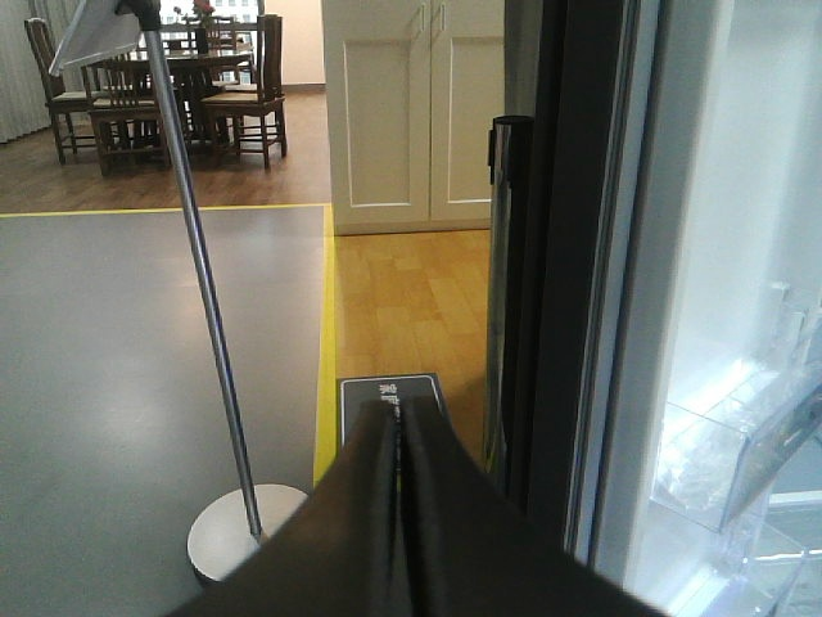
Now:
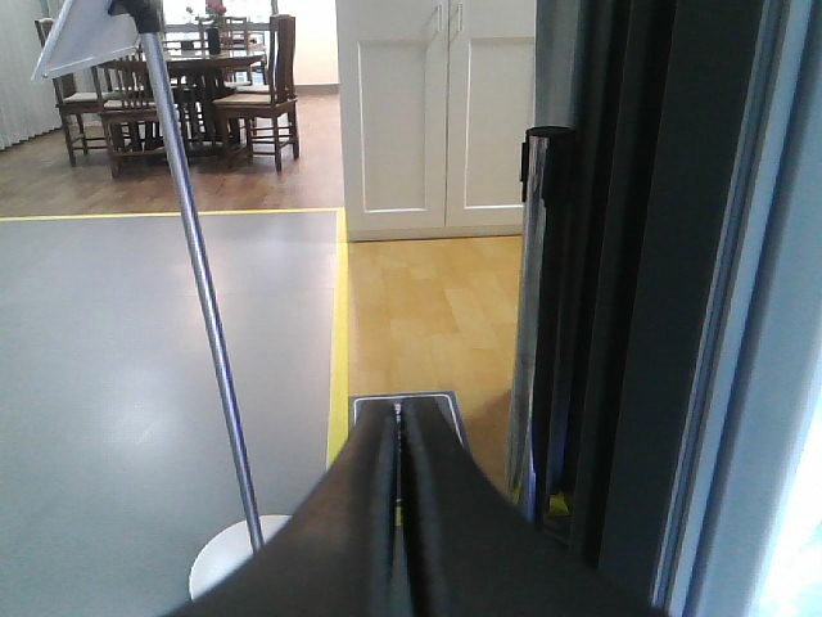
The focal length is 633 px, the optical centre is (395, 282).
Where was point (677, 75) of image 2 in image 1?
[571, 60]
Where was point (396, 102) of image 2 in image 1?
[380, 99]
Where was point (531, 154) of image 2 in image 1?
[497, 141]
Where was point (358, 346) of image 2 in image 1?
[346, 333]
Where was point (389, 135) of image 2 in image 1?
[374, 132]
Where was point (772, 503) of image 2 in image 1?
[655, 390]
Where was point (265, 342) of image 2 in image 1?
[255, 330]
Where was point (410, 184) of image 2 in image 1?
[395, 179]
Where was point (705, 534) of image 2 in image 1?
[610, 422]
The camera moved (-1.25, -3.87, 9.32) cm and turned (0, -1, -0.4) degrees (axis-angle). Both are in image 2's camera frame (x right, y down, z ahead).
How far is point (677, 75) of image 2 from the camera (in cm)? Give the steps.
Same point in image 1: (571, 60)
Lens distortion: small
Corrected for the turn = (571, 60) rotated by (0, 1, 0.4) degrees = (585, 60)
Parallax in x = 585 - 677 = -92 px
Pixels from centre = 585 - 395 = 190 px
Depth = (focal length * move right - pixels from centre * move ahead) / parallax = (633 * (-1.25) - 190 * 9.32) / (-92) = (-791.25 - 1770.8) / (-92) = -2562.05 / (-92) = 27.8 cm
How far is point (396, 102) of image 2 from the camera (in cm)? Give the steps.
Same point in image 1: (380, 99)
Lens distortion: small
Corrected for the turn = (380, 99) rotated by (0, 1, 0.4) degrees = (392, 99)
Parallax in x = 392 - 396 = -4 px, too small to triangulate
Depth by eye ~ 282.5 cm
